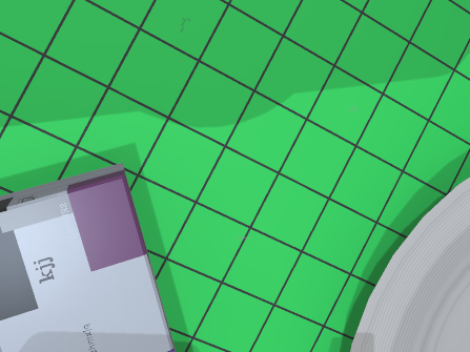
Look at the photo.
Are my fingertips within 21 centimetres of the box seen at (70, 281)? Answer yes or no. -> Yes.
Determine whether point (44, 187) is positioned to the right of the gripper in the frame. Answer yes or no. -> No.
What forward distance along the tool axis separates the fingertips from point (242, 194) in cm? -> 11.2 centimetres.
